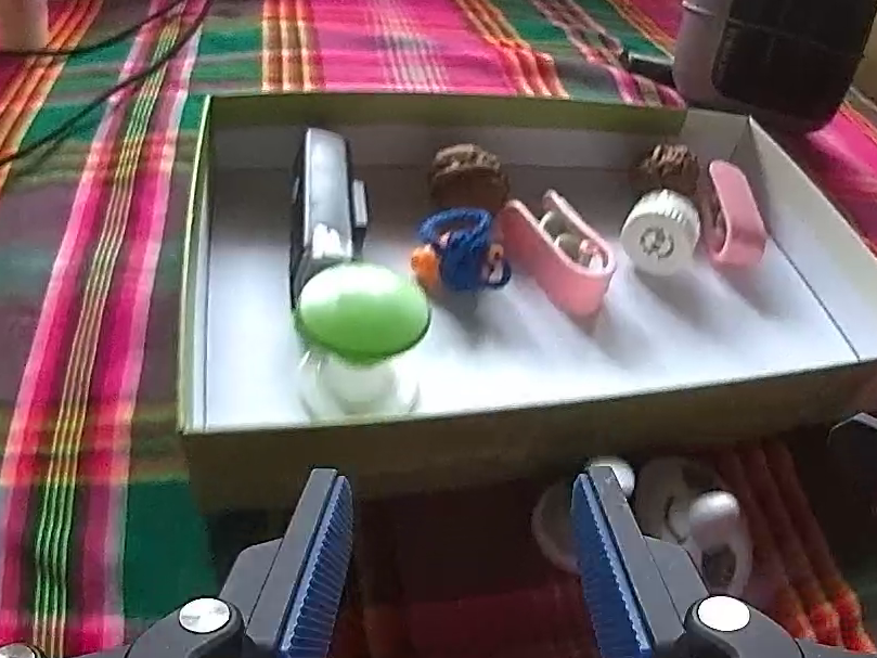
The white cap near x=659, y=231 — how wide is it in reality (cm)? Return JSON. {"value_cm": 2.8}
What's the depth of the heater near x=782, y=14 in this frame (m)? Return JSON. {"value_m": 0.310}
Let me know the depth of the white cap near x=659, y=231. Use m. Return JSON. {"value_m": 0.232}
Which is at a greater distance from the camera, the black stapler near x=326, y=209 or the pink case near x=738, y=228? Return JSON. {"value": "pink case"}
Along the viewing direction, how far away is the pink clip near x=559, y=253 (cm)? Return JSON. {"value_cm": 21.5}
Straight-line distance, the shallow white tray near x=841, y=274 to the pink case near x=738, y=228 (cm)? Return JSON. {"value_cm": 5.0}
